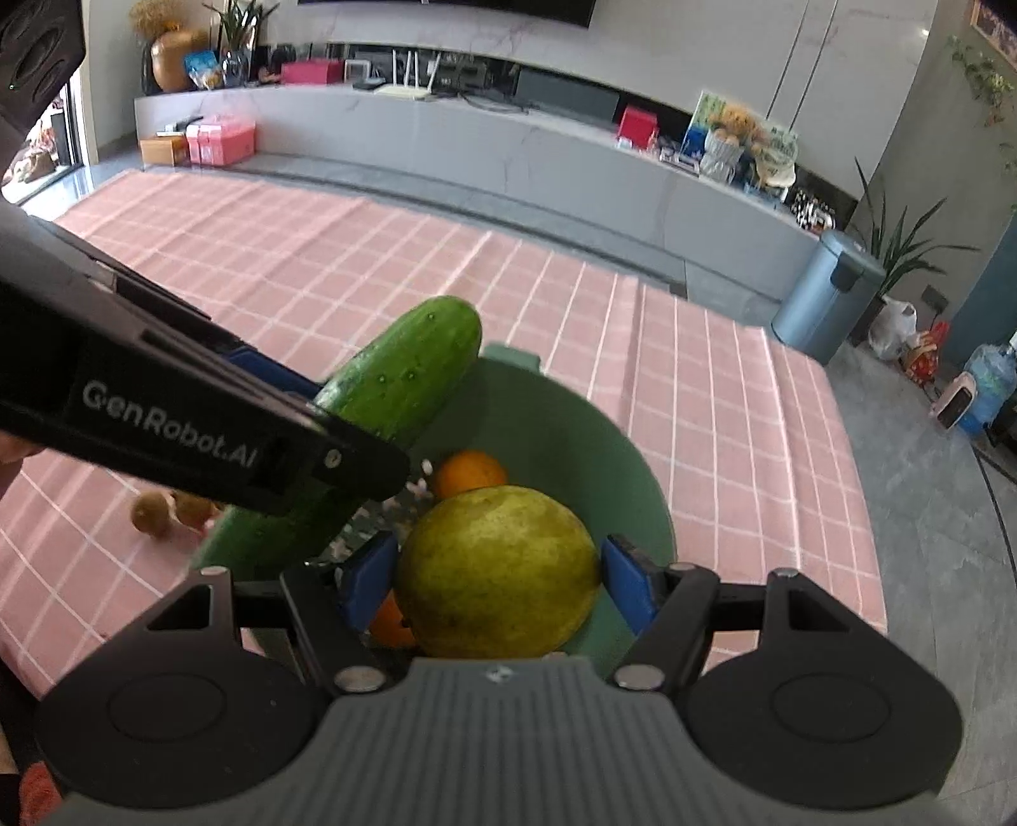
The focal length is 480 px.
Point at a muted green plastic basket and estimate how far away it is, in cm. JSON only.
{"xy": [556, 445], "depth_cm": 27.0}
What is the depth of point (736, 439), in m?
0.382
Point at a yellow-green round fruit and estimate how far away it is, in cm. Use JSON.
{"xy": [499, 572], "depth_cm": 12.0}
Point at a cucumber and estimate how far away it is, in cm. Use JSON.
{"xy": [393, 388], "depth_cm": 15.7}
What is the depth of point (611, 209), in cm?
152.6
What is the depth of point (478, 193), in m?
1.615
